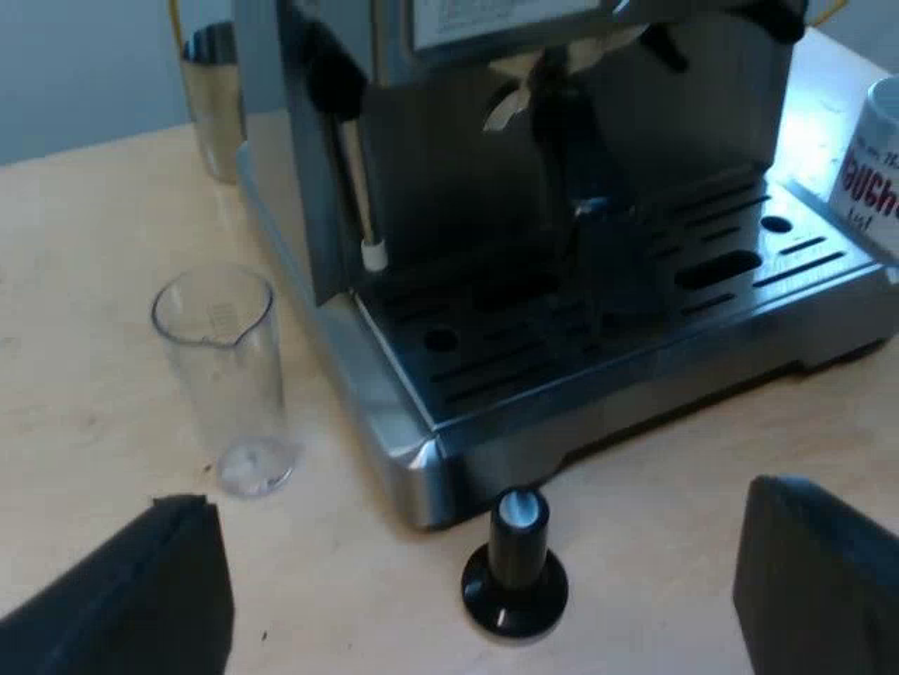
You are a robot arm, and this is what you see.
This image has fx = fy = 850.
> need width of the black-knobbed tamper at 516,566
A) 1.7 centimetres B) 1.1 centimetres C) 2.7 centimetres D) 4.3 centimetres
D)
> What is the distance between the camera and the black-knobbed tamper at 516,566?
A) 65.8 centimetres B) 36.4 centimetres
B)
